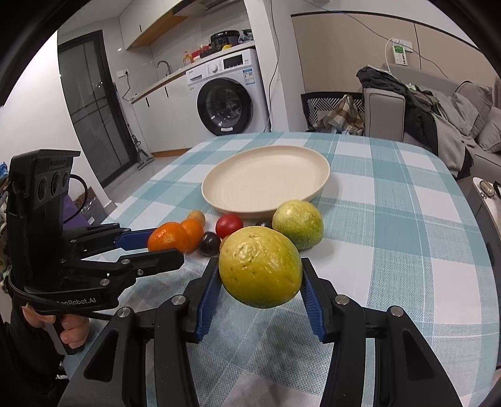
- To grasp the yellow-green fruit at (260, 263), what opening width is needed? Reply in plain English.
- I'd put it at 4.3 cm.
- Range to the cream plate? Reply in plain English.
- Estimated at 30.1 cm.
- Which is the closer of the two, the tomato at (228, 224) or the yellow-green fruit at (260, 263)? Reply in plain English.
- It looks like the yellow-green fruit is nearer.
